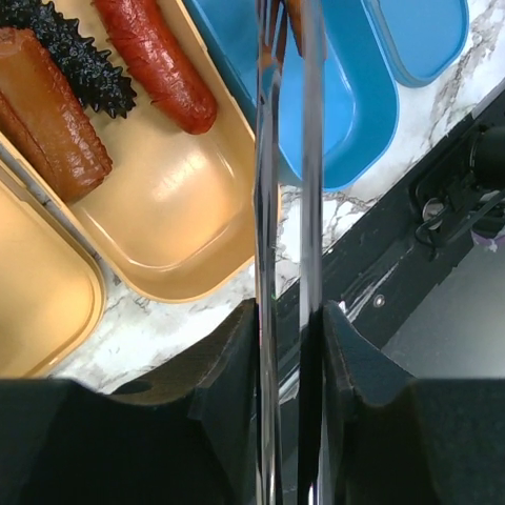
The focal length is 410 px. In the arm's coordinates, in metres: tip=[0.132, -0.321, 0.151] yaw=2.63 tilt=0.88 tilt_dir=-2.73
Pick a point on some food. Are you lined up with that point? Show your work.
Food: at (138, 31)
Where the gripper would land if it went straight down: (171, 251)
Offset right in the image ≈ -0.018 m
Offset up in the image ≈ 0.115 m
Image right, in the arm's axes = (cos(yaw), sin(yaw)) = (cos(2.63), sin(2.63)) = (-0.872, 0.490)
Image up, in the arm's axes = (-sin(yaw), cos(yaw)) = (-0.490, -0.872)
Move = offset right · image right + offset up · image up = -0.018 · (-0.872, 0.490) + 0.115 · (-0.490, -0.872) = (-0.041, -0.109) m
Goal = tip + move = (0.132, -0.321) + (-0.041, -0.109) = (0.091, -0.430) m
Distance to move = √((-0.041)² + (-0.109)²) = 0.116 m
Lined up (within 0.02 m)? 0.116 ≥ 0.02, so no
